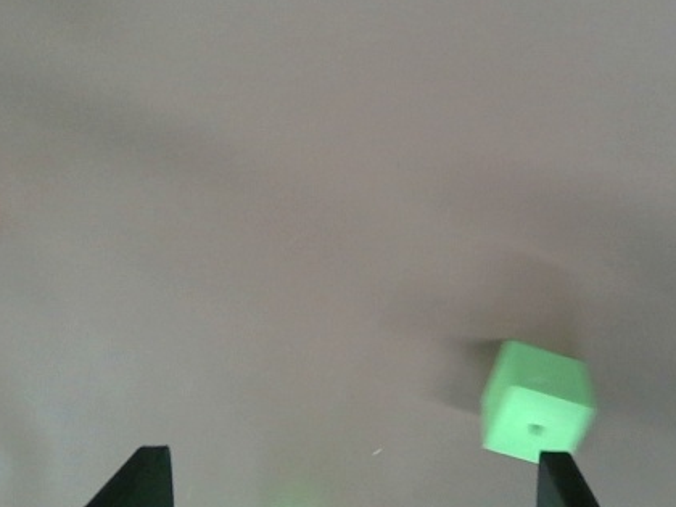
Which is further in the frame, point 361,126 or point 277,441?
point 277,441

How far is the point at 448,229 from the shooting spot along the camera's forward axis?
1.483 feet

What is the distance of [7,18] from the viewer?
45.5 centimetres

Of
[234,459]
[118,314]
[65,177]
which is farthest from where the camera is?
[234,459]

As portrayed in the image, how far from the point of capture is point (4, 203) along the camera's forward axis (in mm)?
517

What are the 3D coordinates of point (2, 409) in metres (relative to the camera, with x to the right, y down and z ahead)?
(-0.308, 0.144, 0.608)

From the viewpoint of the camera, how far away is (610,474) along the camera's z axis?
1.674 ft

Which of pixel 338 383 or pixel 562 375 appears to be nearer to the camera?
pixel 562 375

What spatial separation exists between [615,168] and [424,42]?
0.156 m

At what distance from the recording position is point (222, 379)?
21.48 inches

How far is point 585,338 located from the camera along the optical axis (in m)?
0.465

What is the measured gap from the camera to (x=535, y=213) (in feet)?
1.425

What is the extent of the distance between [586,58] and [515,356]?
0.219m

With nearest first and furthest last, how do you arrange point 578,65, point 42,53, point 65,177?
point 578,65 < point 42,53 < point 65,177

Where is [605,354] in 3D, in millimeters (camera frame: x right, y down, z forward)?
(208, 79, 467)

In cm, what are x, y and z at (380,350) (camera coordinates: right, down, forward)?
(3.5, 7.8, 50.5)

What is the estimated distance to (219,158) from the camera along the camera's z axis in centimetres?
46.5

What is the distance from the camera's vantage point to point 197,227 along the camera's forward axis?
492 mm

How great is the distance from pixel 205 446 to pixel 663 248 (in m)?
0.424

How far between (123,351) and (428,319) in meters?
0.265

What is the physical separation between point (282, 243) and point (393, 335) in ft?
0.373

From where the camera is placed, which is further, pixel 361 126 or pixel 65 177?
pixel 65 177
